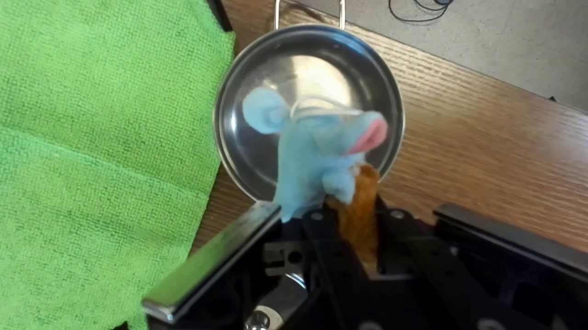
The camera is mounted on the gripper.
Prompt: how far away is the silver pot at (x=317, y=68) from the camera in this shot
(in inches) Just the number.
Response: 8.4

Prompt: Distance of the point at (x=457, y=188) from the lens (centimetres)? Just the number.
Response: 24.3

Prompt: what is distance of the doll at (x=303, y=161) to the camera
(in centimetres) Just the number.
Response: 14.9

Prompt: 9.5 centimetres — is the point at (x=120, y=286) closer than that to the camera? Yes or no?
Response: no

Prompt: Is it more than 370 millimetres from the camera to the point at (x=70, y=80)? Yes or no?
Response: no

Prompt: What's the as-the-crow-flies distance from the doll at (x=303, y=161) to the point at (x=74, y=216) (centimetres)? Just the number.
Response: 16.6

